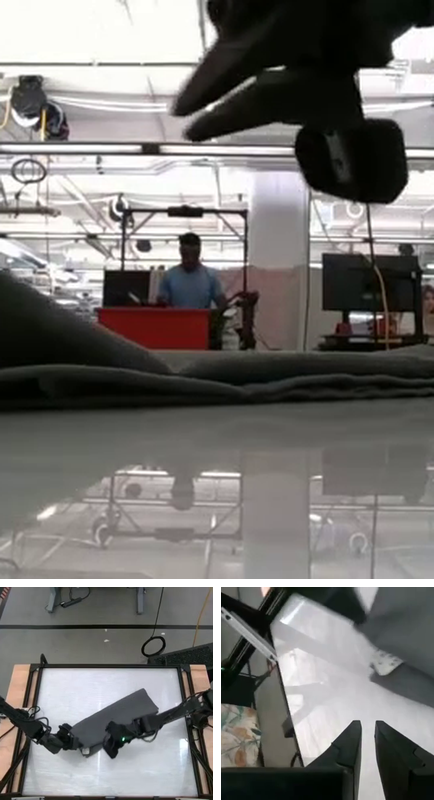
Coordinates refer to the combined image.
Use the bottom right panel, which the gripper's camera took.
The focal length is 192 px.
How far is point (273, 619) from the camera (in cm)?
46.6
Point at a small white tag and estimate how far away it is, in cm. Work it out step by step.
Position in the image: (384, 662)
Edges: (380, 674), (389, 653)
Size in pixels = √((389 - 380)² + (674 - 653)²) = 23 px
Actual size ≈ 2.9 cm
Distance from the camera = focal length × actual size / size in pixels = 192 × 2.9 / 23 = 24.2 cm
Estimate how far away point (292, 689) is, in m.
0.370
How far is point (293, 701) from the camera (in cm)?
36.0
